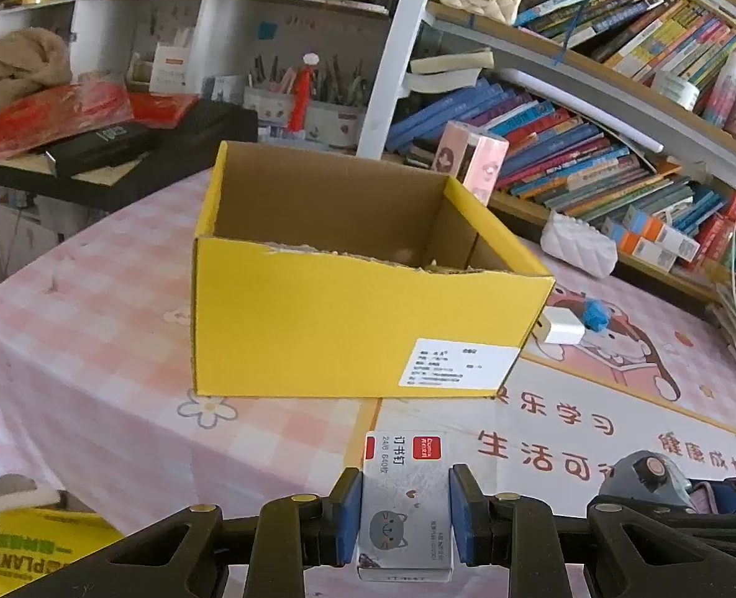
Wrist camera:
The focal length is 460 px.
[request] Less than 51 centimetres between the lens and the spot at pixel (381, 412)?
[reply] Yes
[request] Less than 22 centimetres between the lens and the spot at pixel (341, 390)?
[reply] No
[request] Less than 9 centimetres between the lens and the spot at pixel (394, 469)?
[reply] No
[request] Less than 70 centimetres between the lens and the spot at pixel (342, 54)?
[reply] No
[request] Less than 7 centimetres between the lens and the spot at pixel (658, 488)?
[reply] No
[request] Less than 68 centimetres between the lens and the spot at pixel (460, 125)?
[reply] Yes
